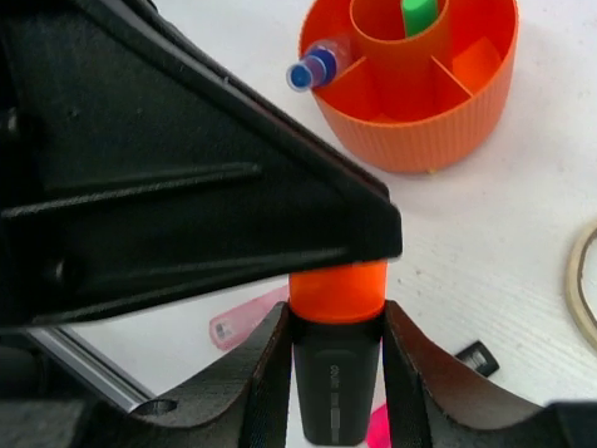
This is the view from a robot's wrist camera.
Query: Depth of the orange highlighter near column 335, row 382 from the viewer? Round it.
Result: Its depth is about 0.14 m.
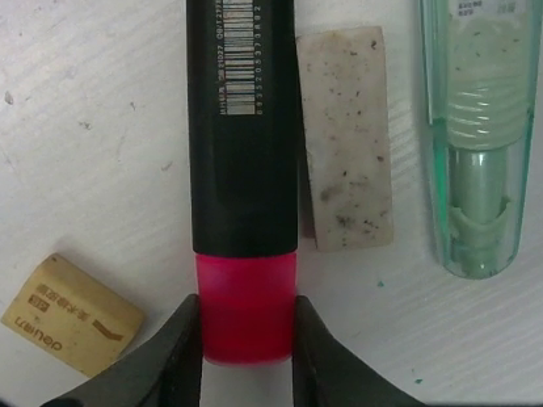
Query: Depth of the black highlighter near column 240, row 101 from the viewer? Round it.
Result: Its depth is about 0.12 m.
